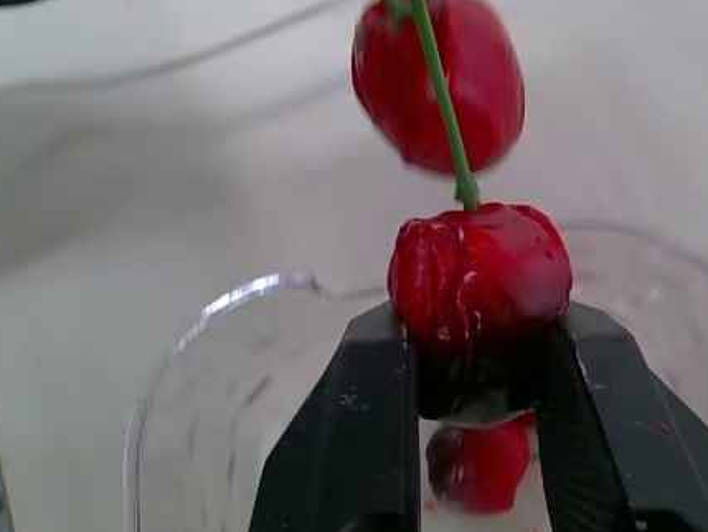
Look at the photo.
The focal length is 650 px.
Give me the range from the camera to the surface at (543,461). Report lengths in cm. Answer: 8.3
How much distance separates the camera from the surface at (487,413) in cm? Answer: 8.7
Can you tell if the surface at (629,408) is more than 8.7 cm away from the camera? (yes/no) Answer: no
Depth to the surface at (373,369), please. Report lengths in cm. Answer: 7.5
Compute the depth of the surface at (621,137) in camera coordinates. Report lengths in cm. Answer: 23.5
